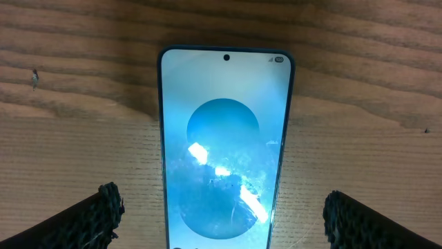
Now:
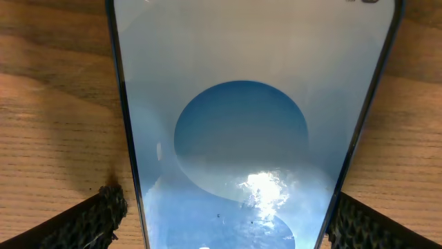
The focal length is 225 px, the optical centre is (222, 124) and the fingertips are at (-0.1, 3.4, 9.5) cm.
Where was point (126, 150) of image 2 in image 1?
[159, 140]
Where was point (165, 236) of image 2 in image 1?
[178, 197]
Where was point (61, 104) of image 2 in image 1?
[123, 113]
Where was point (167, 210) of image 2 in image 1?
[180, 178]
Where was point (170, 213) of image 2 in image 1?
[182, 179]
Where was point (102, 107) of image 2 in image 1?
[148, 115]
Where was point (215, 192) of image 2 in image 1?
[209, 164]
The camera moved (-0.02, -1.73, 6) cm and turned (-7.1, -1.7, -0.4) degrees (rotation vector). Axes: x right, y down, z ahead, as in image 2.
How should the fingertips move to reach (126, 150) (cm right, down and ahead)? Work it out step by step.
In image 1: (159, 140)
Lens distortion: small
Without the rotation = (159, 140) rotated by (7.1, 1.7, 0.4) degrees = (166, 112)
Parallax in x = 166 − 126 = 40 px
Pixels from centre = 166 − 222 = -56 px
Depth = (focal length × move right − pixels from centre × move ahead) ÷ parallax = (225 × (-0.02) − (-56) × 6) ÷ 40 = (-4.5 − (-336)) ÷ 40 = 331.5 ÷ 40 = 8.3 cm
Right of the camera = (x − centre x) × depth ÷ focal length = (126 − 222) × 8.3 ÷ 225 = -3.5 cm
Down from the camera = (y − centre y) × depth ÷ focal length = (150 − 124) × 8.3 ÷ 225 = 1.0 cm
From the fingertips = (right, down, depth) − fingertips = (-3.5, 1.0, 8.3) − (-0.1, 3.4, 9.5) = (-3.4, -2.4, -1.2) cm
Between the fingers? no
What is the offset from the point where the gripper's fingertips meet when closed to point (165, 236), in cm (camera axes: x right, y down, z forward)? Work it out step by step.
In image 1: (178, 197)
Lens distortion: small
Without the rotation = (178, 197) rotated by (7.1, 1.7, 0.4) degrees = (186, 167)
Parallax in y = 167 − 236 = -69 px
Pixels from centre = 167 − 124 = 43 px
Depth = (focal length × move down − pixels from centre × move ahead) ÷ parallax = (225 × (-1.73) − 43 × 6) ÷ (-69) = (-389.25 − 258) ÷ (-69) = -647.25 ÷ (-69) = 9.4 cm
Right of the camera = (x − centre x) × depth ÷ focal length = (165 − 222) × 9.4 ÷ 225 = -2.4 cm
Down from the camera = (y − centre y) × depth ÷ focal length = (236 − 124) × 9.4 ÷ 225 = 4.7 cm
From the fingertips = (right, down, depth) − fingertips = (-2.4, 4.7, 9.4) − (-0.1, 3.4, 9.5) = (-2.3, 1.3, -0.1) cm
Between the fingers? maybe
